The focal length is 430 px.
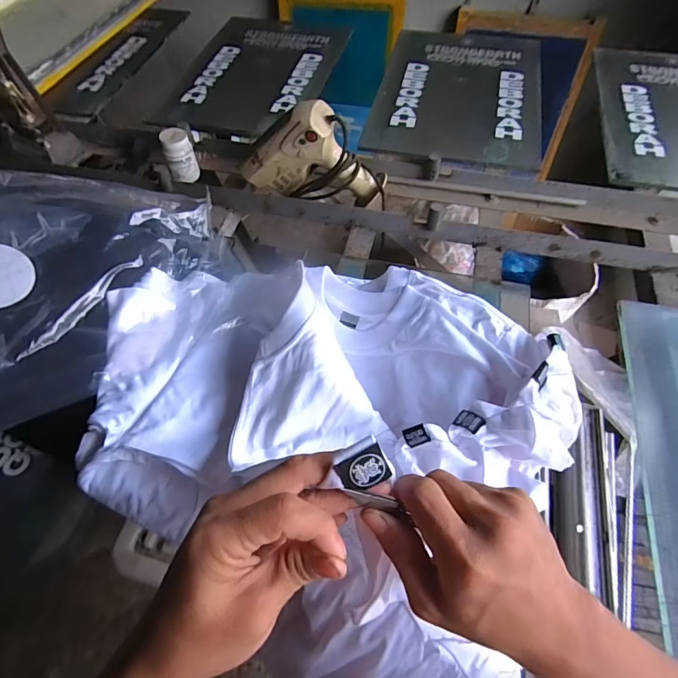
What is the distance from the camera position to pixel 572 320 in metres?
1.706

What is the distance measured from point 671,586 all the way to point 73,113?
5.101ft

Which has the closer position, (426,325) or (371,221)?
(426,325)

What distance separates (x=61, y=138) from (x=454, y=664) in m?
1.224

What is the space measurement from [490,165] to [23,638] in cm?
184.3

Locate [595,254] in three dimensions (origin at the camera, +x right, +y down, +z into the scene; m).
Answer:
(0.456, -0.151, 0.759)

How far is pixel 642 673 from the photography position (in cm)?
24.5

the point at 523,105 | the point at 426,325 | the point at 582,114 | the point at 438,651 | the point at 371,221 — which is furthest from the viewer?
the point at 582,114

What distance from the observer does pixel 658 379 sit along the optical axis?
2.152 feet

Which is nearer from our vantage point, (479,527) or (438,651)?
(479,527)

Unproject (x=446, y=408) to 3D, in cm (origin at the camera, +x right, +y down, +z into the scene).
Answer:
(12.1, 7.8, 48.1)

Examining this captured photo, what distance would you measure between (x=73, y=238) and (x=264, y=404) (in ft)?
1.200

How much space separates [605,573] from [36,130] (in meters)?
1.588

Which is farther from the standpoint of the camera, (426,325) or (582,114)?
(582,114)

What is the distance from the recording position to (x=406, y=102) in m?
1.073

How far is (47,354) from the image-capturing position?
522 millimetres

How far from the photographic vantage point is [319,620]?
39.6 centimetres

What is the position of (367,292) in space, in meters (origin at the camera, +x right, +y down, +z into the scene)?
(0.040, -0.066, 0.597)

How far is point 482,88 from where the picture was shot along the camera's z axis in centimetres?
109.8

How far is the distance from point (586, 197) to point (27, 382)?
97.4 centimetres

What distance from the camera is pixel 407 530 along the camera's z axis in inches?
9.30

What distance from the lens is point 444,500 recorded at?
0.757ft

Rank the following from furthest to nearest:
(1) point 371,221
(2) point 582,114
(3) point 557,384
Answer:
1. (2) point 582,114
2. (1) point 371,221
3. (3) point 557,384
